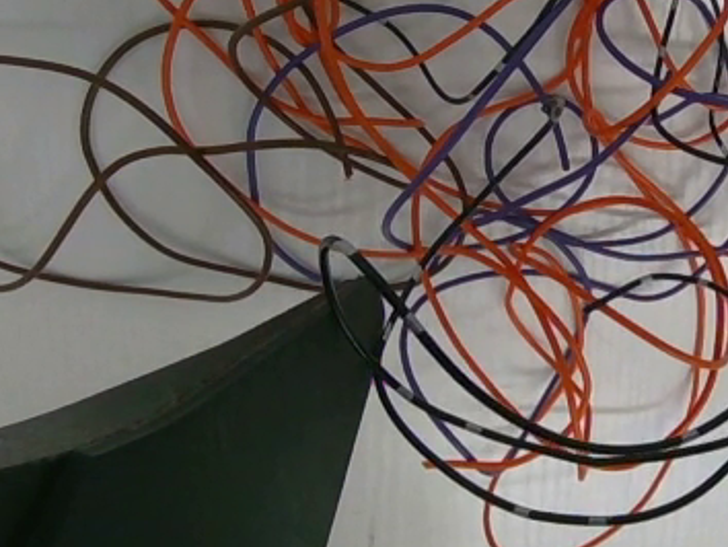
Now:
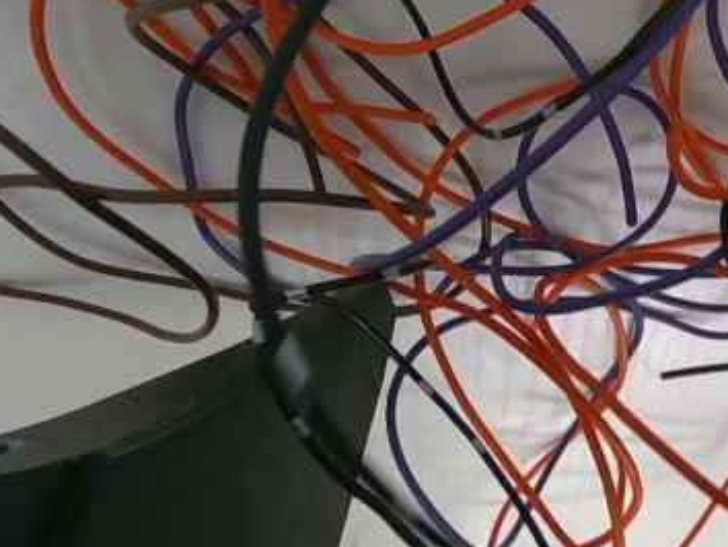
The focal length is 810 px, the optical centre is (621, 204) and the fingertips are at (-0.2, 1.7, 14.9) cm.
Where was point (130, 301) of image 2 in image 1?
[202, 290]
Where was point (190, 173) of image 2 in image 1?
[253, 181]
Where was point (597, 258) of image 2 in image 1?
[549, 218]
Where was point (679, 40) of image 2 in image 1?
[584, 48]
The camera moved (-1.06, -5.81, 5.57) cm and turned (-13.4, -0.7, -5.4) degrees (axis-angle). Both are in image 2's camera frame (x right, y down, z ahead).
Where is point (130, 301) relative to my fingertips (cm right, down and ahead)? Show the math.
Match in image 1: (202, 290)
Lens distortion: small
Corrected for the turn = (202, 290) rotated by (13.4, 0.7, 5.4) degrees = (214, 60)
Shift in y = 60 - 301 = -241 px
Pixels from centre = 60 - 204 = -144 px
Depth = (focal length * move down - pixels from centre * move ahead) / shift = (810 * (-5.81) - (-144) * 5.57) / (-241) = (-4706.1 - (-802.08)) / (-241) = -3904.02 / (-241) = 16.2 cm
Right of the camera: about -10.0 cm
Down from the camera: about 2.0 cm
From the fingertips = (right, down, depth) - fingertips = (-10.0, 2.0, 16.2) - (-0.2, 1.7, 14.9) = (-9.8, 0.3, 1.3) cm
Would closing now pinch that exact spot? no
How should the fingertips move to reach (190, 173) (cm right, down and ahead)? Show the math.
Match in image 1: (253, 181)
Lens distortion: small
Corrected for the turn = (253, 181) rotated by (13.4, 0.7, 5.4) degrees = (264, -49)
Shift in y = -49 - 173 = -222 px
Pixels from centre = -49 - 204 = -253 px
Depth = (focal length * move down - pixels from centre * move ahead) / shift = (810 * (-5.81) - (-253) * 5.57) / (-222) = (-4706.1 - (-1409.21)) / (-222) = -3296.89 / (-222) = 14.9 cm
Right of the camera = (x - centre x) * depth / focal length = (190 - 621) * 14.9 / 810 = -7.9 cm
Down from the camera = (y - centre y) * depth / focal length = (173 - 204) * 14.9 / 810 = -0.6 cm
From the fingertips = (right, down, depth) - fingertips = (-7.9, -0.6, 14.9) - (-0.2, 1.7, 14.9) = (-7.7, -2.3, 0.0) cm
Would closing now pinch that exact spot? no
